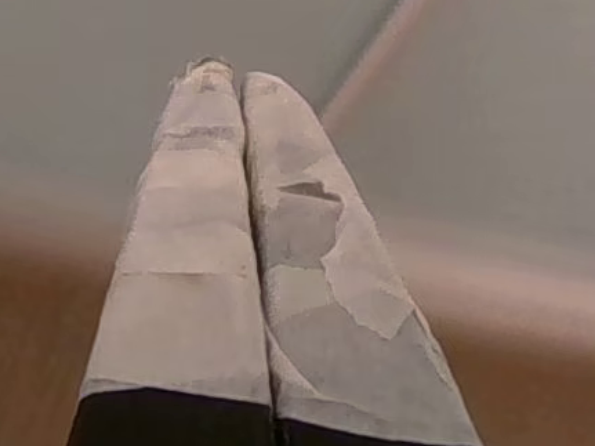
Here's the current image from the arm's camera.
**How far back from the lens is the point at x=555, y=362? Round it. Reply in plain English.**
I'd estimate 91 centimeters.

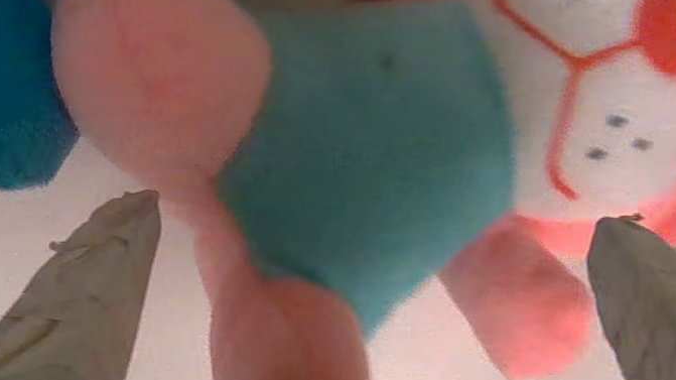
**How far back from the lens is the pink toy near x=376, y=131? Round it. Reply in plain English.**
I'd estimate 17 centimeters.

